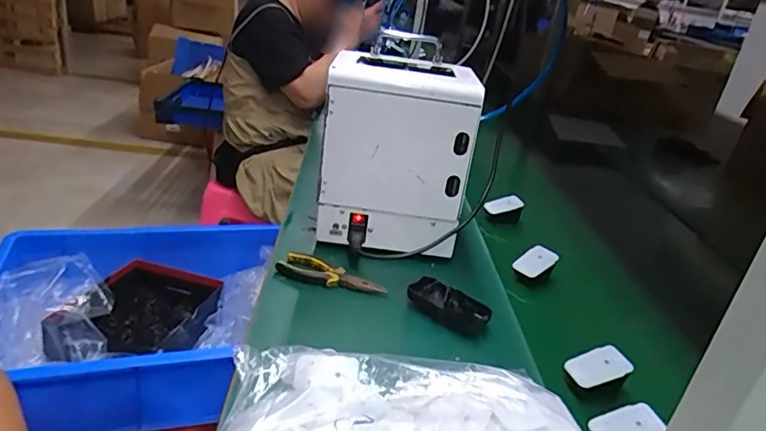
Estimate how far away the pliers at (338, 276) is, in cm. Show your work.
Opposite edges: (276, 263), (387, 291)
Real span across the view ~ 16.0 cm
Apparent span = sqrt((387 - 276)**2 + (291 - 263)**2) = 114 px
Focal length ~ 530 px
Distance = focal length * real span / apparent span = 530 * 16.0 / 114 = 74.4 cm
